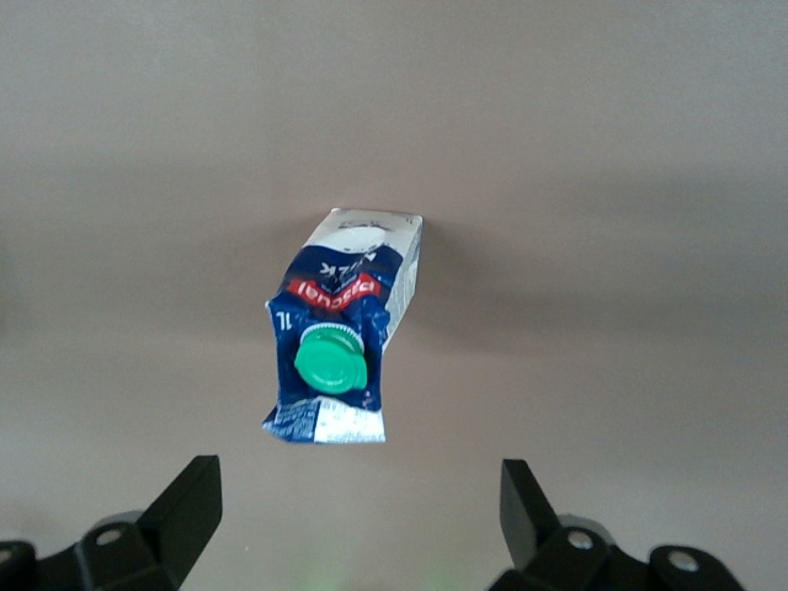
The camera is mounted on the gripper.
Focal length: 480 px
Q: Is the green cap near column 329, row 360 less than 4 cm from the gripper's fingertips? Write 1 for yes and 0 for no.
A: 0
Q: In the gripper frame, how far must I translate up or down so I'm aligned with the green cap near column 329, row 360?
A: up 2.5 cm
